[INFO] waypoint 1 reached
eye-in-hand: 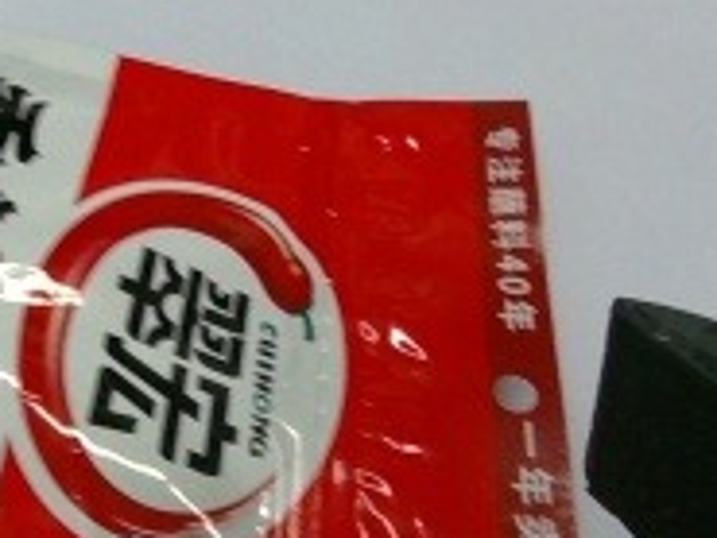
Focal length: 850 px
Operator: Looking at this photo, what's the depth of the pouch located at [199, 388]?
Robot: 6.0 inches
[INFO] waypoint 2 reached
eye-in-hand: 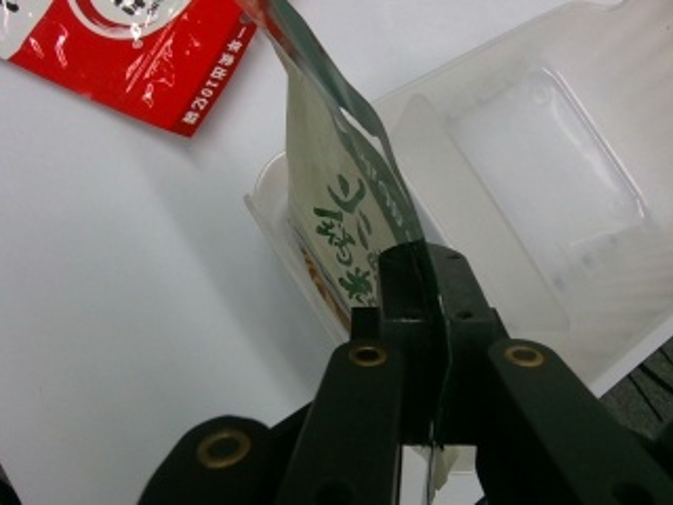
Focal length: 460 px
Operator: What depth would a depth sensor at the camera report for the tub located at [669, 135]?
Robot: 10.2 inches
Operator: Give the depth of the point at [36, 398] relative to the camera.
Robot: 8.7 inches
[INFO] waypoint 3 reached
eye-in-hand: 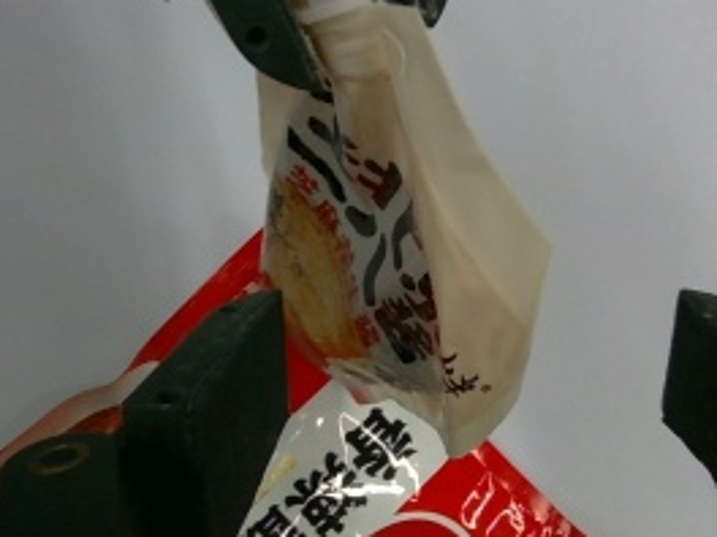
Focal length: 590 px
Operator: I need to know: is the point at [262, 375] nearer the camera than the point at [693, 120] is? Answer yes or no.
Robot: yes
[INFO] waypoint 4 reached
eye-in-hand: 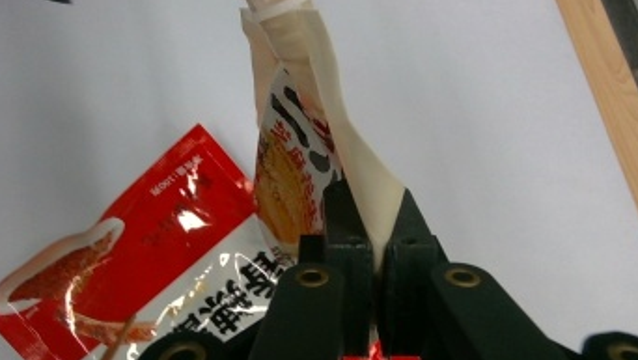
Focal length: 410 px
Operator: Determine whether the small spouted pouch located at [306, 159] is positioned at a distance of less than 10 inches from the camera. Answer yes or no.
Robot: yes
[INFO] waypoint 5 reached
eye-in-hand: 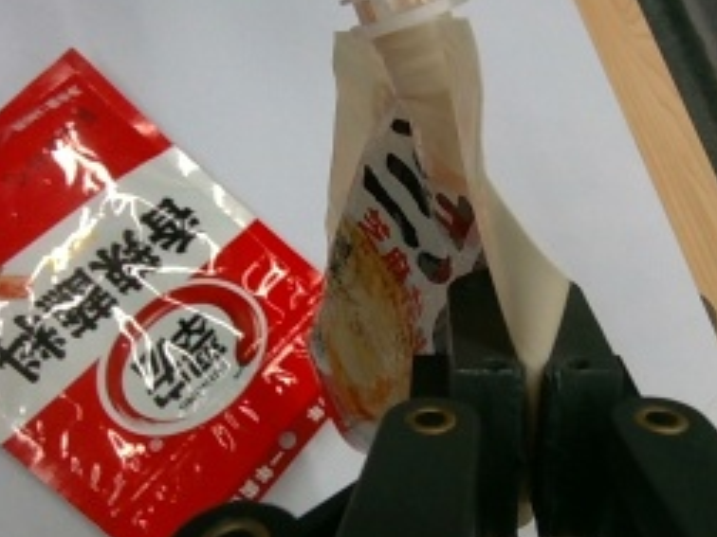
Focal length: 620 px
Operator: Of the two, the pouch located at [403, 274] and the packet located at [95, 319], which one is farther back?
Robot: the packet
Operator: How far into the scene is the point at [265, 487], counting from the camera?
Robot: 11.8 inches
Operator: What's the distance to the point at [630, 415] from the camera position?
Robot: 2.7 inches
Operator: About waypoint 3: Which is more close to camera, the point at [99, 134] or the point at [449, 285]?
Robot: the point at [449, 285]
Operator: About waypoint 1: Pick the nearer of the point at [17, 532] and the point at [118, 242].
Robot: the point at [17, 532]
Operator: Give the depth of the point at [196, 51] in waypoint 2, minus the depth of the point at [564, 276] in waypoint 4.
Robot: -2.2 inches
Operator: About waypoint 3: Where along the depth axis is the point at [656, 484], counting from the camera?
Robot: 9.9 inches
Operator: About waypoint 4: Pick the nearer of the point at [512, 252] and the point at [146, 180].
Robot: the point at [146, 180]
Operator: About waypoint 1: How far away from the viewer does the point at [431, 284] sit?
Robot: 7.2 inches
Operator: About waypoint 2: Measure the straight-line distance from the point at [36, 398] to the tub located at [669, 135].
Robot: 14.5 inches
